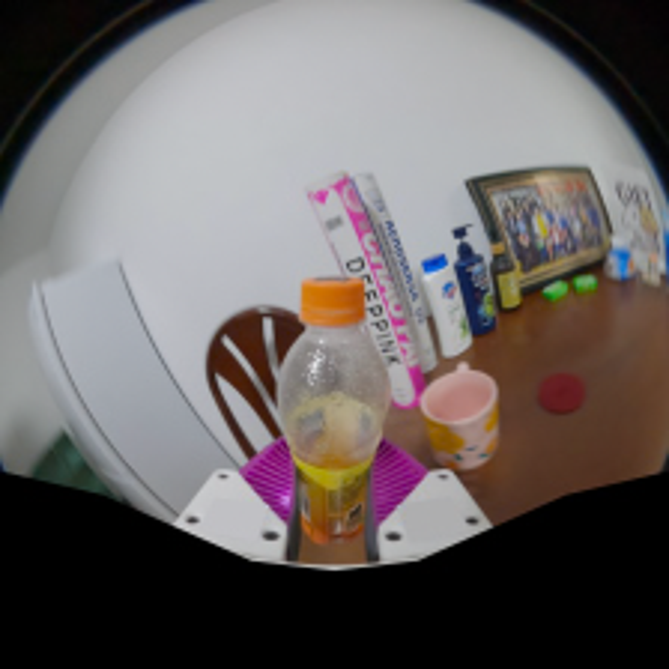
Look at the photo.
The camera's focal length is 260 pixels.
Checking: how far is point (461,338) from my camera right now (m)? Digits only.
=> 0.500
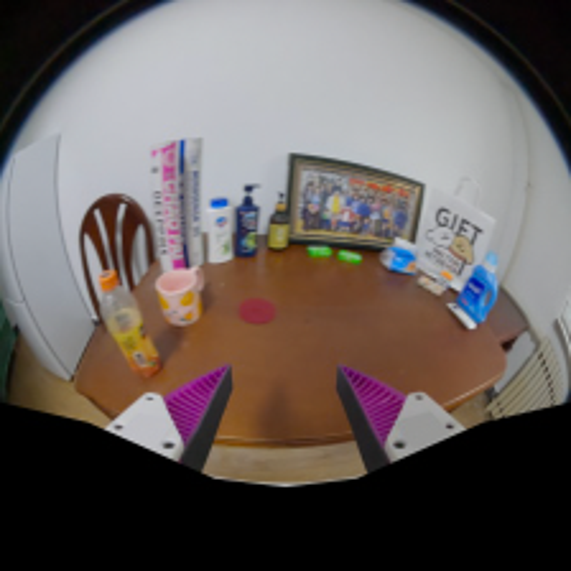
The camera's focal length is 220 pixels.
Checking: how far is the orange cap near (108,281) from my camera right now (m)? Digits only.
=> 0.236
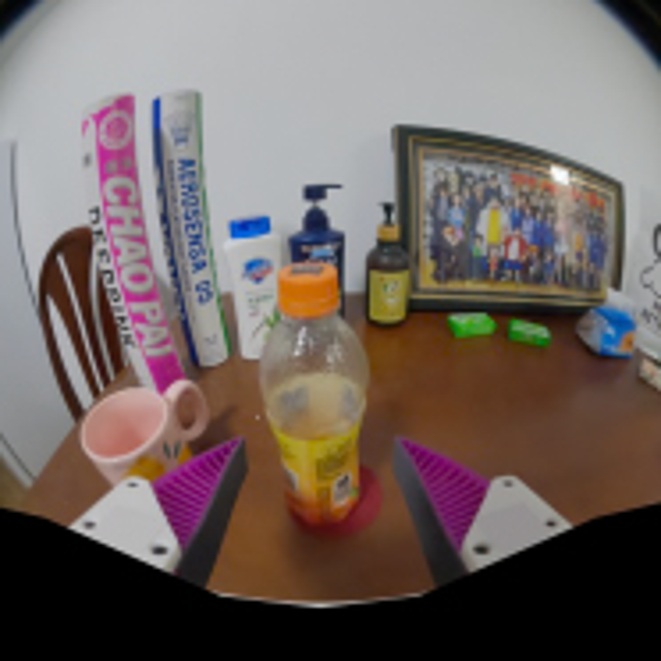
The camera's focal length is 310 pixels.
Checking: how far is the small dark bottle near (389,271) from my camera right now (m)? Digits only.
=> 0.484
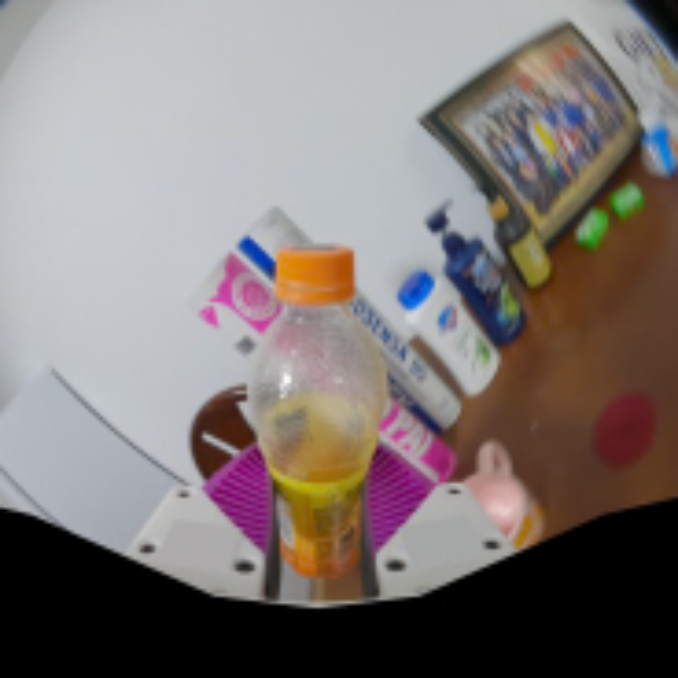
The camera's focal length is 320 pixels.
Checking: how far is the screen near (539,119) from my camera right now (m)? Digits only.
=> 0.425
